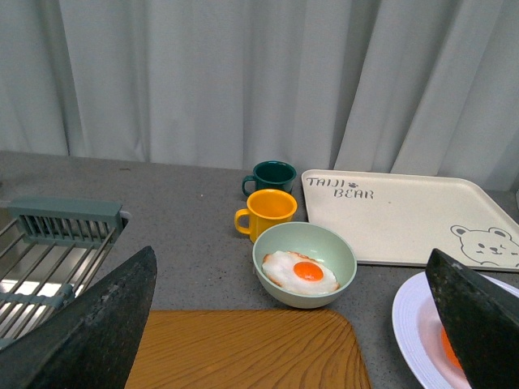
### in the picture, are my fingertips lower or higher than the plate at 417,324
Higher.

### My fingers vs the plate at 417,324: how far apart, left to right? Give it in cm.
right by 17.6

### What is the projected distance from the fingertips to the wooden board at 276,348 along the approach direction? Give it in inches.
5.8

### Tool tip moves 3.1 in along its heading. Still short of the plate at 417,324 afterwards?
Yes.

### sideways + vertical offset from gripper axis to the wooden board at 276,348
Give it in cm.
right by 1.0, down by 25.3

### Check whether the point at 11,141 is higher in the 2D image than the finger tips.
Yes.

